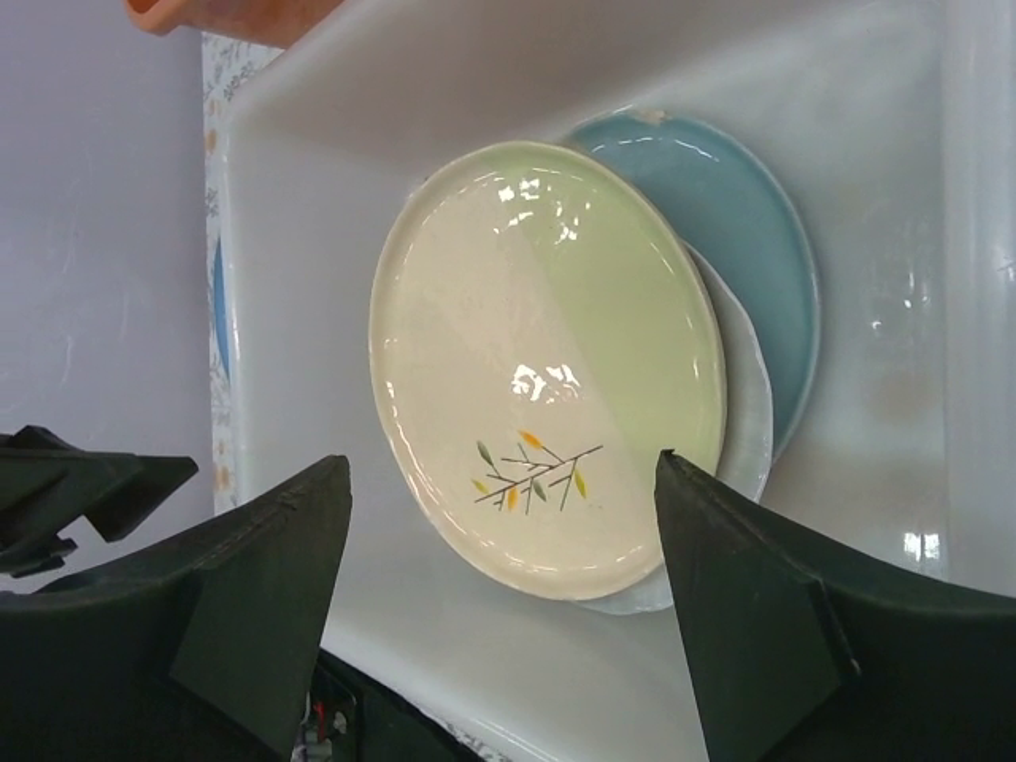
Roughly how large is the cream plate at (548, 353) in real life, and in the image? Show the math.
Real size ≈ 20.4 cm
Edge pixels: (462, 159), (636, 582)
Size in the image = √((636 − 462)² + (582 − 159)²) = 457 px
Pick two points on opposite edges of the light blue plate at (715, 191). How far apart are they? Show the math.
Real size ≈ 14.2 cm
Edge pixels: (640, 117), (814, 371)
Size in the image = √((814 − 640)² + (371 − 117)²) = 308 px
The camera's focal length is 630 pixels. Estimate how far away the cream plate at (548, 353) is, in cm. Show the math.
Depth = focal length × real size / size in the image = 630 × 20.4 / 457 = 28.1 cm
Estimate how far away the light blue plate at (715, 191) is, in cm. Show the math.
Depth = focal length × real size / size in the image = 630 × 14.2 / 308 = 29.0 cm
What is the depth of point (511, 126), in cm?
36.1
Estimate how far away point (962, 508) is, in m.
0.131
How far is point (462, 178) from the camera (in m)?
0.292
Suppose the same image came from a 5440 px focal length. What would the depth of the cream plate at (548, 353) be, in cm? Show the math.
Depth = focal length × real size / size in the image = 5440 × 20.4 / 457 = 242.8 cm
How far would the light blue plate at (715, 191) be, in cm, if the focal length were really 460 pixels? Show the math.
Depth = focal length × real size / size in the image = 460 × 14.2 / 308 = 21.2 cm
